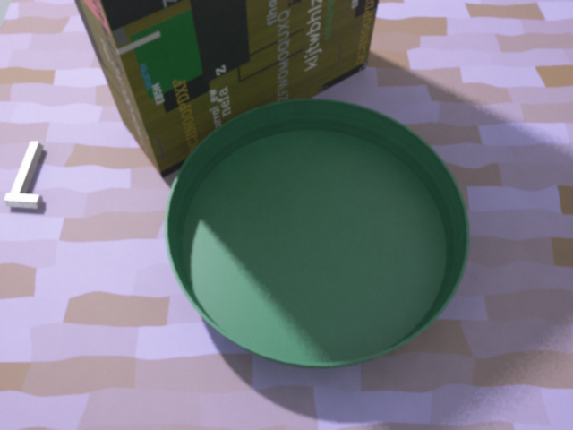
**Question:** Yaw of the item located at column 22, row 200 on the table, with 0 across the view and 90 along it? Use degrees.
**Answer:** approximately 86°

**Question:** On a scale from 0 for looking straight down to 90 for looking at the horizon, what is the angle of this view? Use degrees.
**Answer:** approximately 30°

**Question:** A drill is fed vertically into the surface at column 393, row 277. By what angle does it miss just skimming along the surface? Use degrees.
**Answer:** approximately 90°

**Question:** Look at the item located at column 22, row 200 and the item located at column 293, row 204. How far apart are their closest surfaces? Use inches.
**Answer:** approximately 2.9 inches

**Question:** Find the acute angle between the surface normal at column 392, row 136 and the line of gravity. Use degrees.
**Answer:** approximately 79°

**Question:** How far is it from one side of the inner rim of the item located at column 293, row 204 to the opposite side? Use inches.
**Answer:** approximately 5.3 inches

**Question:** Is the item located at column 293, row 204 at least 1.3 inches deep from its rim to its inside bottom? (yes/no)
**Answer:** no

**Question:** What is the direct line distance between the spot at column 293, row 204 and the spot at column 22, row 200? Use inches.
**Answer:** approximately 5.3 inches

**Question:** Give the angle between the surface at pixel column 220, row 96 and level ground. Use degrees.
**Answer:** approximately 90°

